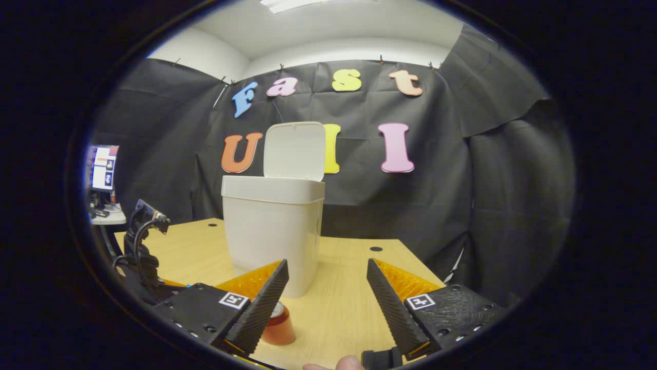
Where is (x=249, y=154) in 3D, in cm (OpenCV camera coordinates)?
(-51.0, -25.7, 90.0)

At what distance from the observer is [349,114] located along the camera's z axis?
82.6cm

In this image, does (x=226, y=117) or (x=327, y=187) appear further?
(x=226, y=117)

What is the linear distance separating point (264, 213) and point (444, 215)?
829mm

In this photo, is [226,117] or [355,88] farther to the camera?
[226,117]

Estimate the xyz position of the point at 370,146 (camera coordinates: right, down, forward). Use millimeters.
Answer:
(198, -256, 782)

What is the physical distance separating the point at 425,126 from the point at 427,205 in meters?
0.479

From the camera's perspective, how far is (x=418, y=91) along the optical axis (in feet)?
2.336

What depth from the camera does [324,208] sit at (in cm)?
81.1

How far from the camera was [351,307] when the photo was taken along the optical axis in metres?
0.267

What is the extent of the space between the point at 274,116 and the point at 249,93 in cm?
42.9

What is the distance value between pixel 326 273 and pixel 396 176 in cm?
57.9

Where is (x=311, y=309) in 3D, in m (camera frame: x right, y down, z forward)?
(-0.043, 0.284, 0.256)

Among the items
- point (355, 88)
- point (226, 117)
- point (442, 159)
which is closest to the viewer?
point (442, 159)

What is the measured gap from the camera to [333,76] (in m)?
0.863

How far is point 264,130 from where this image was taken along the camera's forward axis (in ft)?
2.948

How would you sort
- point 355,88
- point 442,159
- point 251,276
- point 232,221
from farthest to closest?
point 355,88, point 442,159, point 232,221, point 251,276

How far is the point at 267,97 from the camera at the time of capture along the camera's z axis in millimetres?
919

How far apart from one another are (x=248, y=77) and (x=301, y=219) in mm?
1512

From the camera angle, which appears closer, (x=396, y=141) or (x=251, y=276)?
(x=251, y=276)

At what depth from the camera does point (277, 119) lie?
2.918ft

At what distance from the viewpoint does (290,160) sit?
0.457 metres

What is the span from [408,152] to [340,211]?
48.0cm
